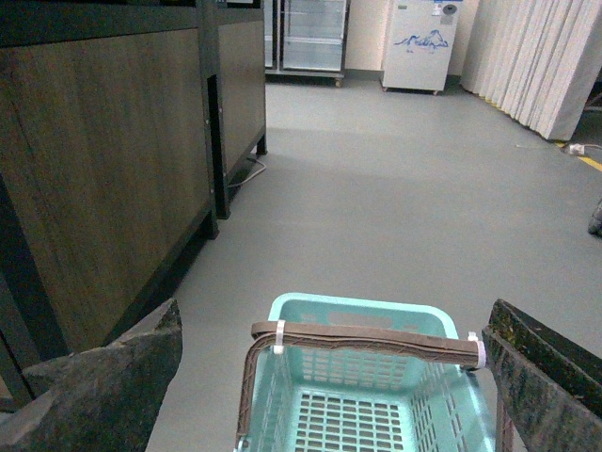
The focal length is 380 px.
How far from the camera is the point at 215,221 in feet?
3.747

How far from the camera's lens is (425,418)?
58.3 cm

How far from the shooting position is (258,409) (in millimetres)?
436

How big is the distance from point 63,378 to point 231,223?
1.164m

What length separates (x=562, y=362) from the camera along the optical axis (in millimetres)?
75

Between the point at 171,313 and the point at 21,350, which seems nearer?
the point at 171,313

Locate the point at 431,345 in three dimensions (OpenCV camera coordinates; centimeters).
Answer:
(13.9, 12.1, 39.7)

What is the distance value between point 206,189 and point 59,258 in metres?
0.604

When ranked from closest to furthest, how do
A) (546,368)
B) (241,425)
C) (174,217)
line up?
(546,368) → (241,425) → (174,217)

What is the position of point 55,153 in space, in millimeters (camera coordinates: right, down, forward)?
(-321, -101, 488)

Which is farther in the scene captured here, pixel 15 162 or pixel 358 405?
pixel 358 405

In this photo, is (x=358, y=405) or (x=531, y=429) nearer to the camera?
(x=531, y=429)

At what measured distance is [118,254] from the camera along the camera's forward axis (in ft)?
2.129

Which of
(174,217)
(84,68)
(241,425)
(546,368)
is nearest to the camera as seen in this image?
(546,368)

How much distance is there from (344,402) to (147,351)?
2.161ft

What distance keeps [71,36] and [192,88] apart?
0.434m

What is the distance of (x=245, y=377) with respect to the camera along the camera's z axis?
1.350 feet

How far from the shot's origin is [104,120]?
586 mm

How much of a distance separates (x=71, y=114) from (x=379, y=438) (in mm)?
677

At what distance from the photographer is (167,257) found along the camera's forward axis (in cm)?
86.6

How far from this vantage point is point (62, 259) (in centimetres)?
51.1

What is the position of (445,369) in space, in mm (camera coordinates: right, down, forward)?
(210, 201, 542)

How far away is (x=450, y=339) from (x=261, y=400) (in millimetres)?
232
